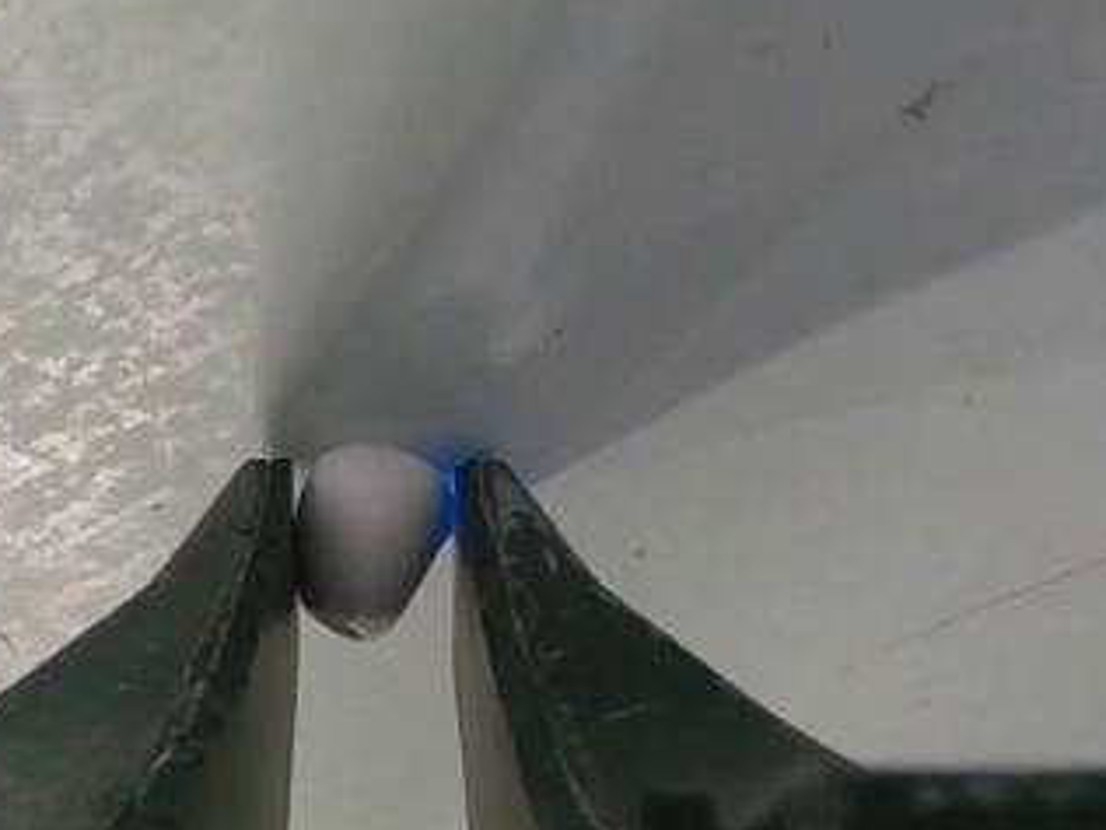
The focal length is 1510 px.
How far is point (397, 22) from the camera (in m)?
0.105
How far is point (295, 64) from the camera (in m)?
0.109
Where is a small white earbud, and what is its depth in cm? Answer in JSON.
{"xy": [365, 530], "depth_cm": 14.2}
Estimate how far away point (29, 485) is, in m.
0.157
